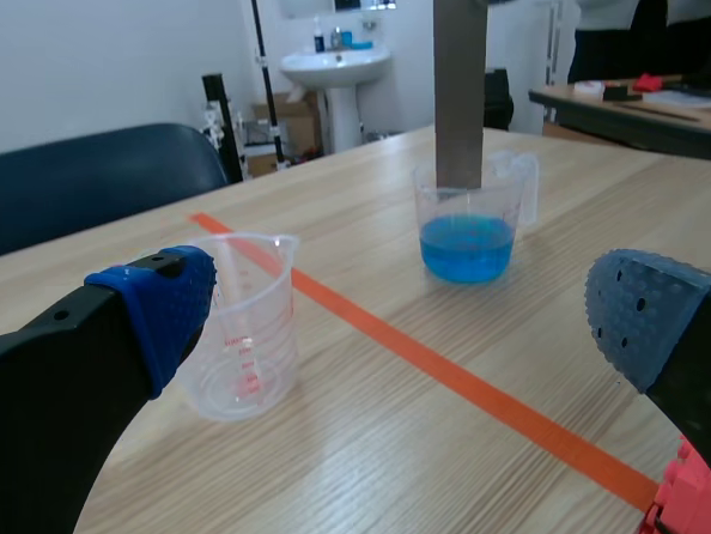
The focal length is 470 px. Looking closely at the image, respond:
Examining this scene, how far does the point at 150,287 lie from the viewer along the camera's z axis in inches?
3.48

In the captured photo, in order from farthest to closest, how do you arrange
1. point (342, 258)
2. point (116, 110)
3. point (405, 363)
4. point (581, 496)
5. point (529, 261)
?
point (116, 110) → point (342, 258) → point (529, 261) → point (405, 363) → point (581, 496)

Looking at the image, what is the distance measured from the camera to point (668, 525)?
0.635 feet

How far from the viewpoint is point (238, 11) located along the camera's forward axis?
226.6cm

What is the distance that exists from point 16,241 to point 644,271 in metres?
0.758

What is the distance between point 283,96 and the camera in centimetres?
246.9

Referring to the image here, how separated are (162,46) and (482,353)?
227.8cm

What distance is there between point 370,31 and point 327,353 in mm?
2504

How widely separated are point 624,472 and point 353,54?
251.7 cm

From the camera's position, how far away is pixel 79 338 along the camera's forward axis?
0.234 feet

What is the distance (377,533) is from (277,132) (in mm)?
1757

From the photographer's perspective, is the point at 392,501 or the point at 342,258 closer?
the point at 392,501

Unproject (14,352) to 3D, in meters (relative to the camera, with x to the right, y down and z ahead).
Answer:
(-0.044, 0.011, 0.059)

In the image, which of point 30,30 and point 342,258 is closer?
point 342,258

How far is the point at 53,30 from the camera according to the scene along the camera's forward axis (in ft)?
6.071

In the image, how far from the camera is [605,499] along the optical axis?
215mm

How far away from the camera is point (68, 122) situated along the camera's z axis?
198.9cm

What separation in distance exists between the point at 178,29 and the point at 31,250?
1.966 meters

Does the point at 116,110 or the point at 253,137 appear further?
the point at 253,137

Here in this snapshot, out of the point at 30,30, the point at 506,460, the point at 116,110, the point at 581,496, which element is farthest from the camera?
the point at 116,110

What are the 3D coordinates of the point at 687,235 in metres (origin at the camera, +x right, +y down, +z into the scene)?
(0.313, -0.030, 0.439)

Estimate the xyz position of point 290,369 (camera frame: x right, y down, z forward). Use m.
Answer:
(-0.039, 0.061, 0.278)

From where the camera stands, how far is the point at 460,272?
38.3 cm
